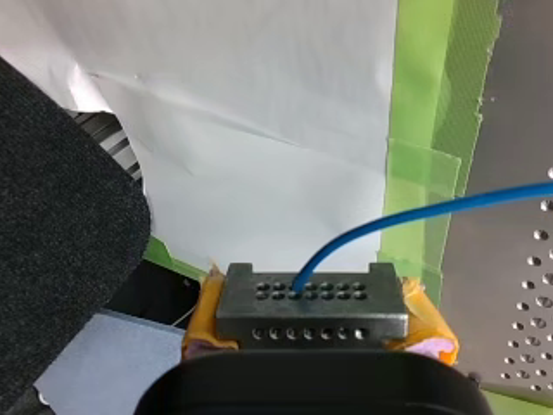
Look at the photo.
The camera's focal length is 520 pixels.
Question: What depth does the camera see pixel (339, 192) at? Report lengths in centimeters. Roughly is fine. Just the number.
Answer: 32

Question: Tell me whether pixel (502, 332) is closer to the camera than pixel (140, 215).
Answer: Yes

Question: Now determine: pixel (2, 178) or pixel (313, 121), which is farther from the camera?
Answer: pixel (2, 178)

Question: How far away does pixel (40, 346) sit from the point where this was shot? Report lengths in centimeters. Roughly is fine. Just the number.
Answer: 44

